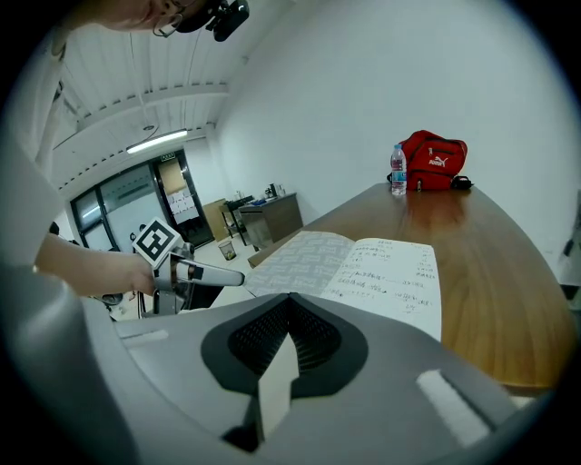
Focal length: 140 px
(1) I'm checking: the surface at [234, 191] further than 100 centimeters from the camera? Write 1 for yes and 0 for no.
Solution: 1
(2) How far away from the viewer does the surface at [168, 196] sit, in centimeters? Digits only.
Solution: 287.8
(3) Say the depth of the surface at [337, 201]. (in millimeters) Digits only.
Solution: 1173
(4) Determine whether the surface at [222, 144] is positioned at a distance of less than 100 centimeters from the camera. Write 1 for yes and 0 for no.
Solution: 0
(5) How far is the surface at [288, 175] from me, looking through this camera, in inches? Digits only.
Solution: 59.0
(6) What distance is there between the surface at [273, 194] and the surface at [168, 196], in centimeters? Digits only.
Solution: 322.9
